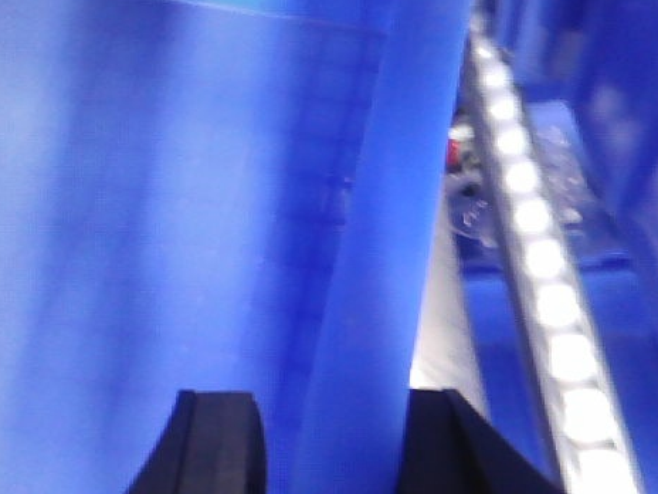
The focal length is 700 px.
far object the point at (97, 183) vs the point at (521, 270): The point at (521, 270).
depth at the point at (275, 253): 30.5 cm.
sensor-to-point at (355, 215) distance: 14.2 cm.
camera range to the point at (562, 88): 53.1 cm.
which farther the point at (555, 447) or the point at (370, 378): The point at (555, 447).
